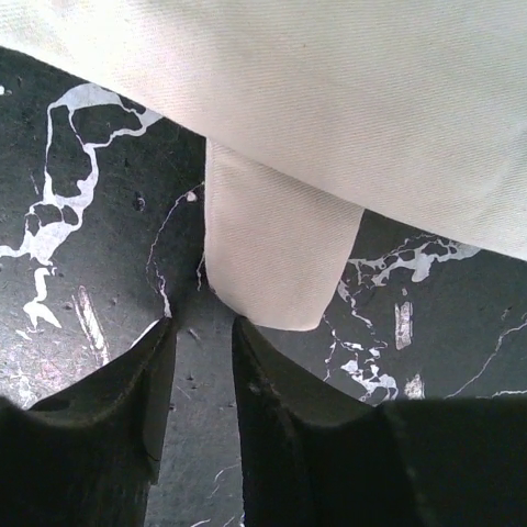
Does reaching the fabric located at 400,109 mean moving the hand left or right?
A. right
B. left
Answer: A. right
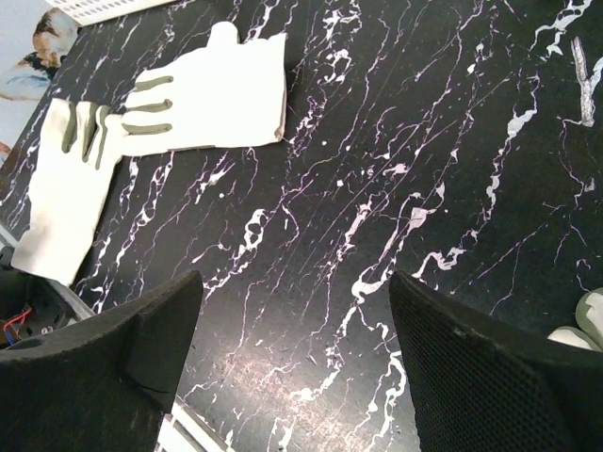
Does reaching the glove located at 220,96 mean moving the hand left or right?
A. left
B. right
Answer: A. left
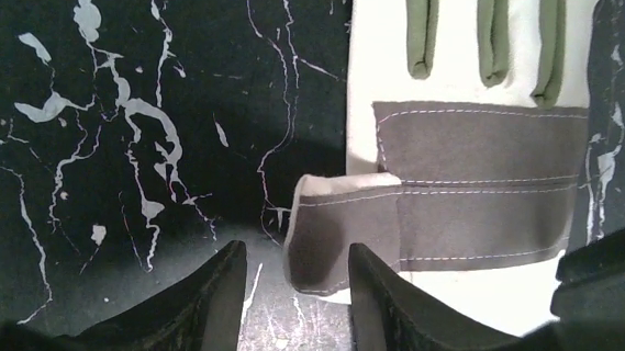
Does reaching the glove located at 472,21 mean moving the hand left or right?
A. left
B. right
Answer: B. right
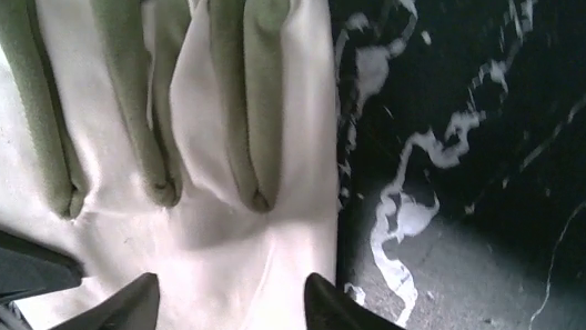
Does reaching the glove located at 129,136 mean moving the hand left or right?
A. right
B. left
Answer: B. left
